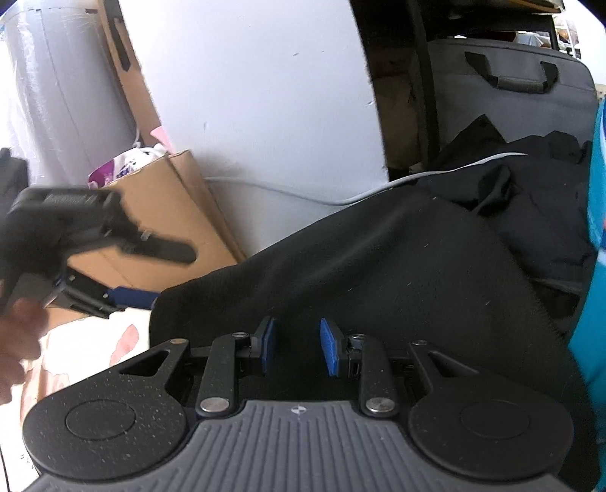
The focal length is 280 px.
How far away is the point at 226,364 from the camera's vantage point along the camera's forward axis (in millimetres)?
76

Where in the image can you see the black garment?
(379, 265)

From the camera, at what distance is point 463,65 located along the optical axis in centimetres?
34.2

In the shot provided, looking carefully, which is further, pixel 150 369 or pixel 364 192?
pixel 364 192

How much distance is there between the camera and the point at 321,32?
215 millimetres

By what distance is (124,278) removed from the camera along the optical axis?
1.357 ft

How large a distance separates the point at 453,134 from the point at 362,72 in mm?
262

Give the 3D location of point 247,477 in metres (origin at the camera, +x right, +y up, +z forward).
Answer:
(-0.009, -0.037, 0.038)

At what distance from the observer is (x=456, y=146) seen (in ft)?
1.287

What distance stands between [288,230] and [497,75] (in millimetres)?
452

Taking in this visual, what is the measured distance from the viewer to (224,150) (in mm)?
297

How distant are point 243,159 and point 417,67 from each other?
306 mm

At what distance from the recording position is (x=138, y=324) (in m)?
0.333

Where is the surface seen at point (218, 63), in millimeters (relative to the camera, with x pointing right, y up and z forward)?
(-85, 205, 235)

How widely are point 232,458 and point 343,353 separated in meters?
0.062

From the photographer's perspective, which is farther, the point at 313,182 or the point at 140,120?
the point at 140,120

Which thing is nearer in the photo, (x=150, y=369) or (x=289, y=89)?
(x=150, y=369)

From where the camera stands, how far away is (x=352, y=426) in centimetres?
5.1
